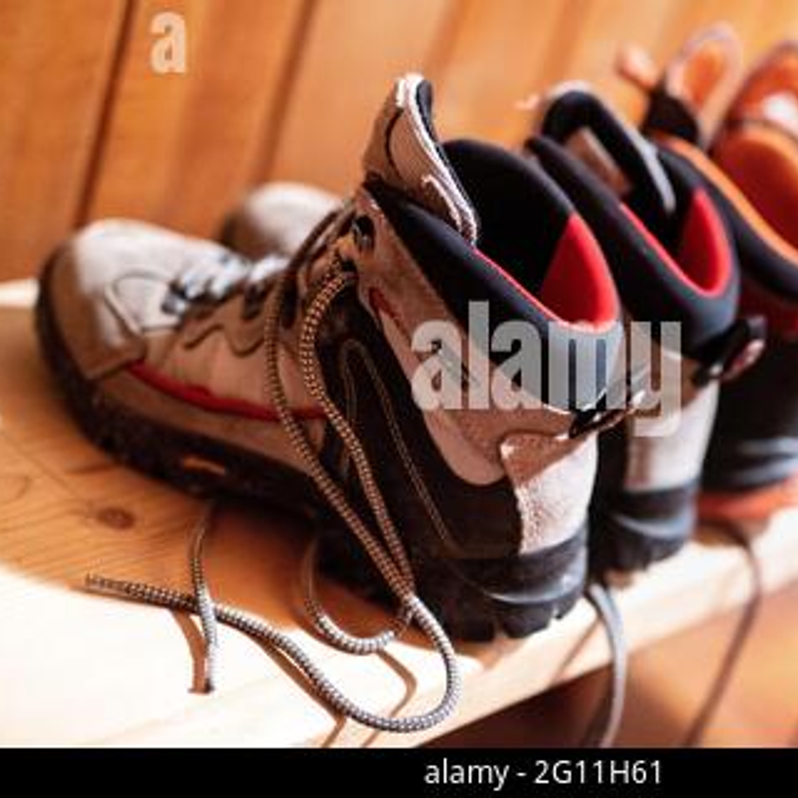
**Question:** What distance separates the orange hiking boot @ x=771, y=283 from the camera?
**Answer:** 77.1 cm.

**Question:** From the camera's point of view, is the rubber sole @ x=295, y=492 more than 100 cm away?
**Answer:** No.

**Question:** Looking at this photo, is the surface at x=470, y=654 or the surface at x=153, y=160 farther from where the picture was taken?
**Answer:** The surface at x=153, y=160.

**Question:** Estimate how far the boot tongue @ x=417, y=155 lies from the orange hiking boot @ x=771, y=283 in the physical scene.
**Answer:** 20.6 cm.

